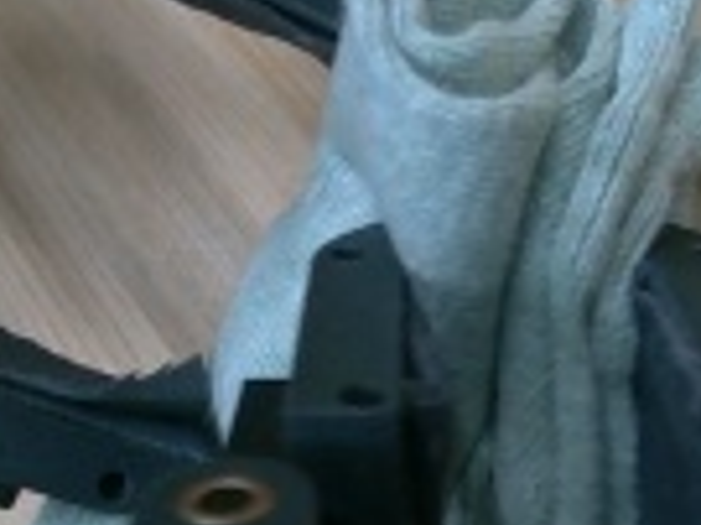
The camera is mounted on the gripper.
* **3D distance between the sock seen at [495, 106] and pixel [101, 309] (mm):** 91
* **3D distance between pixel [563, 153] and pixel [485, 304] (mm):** 13
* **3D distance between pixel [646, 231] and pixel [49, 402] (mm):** 58
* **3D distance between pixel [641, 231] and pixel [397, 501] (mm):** 33
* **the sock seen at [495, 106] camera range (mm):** 84
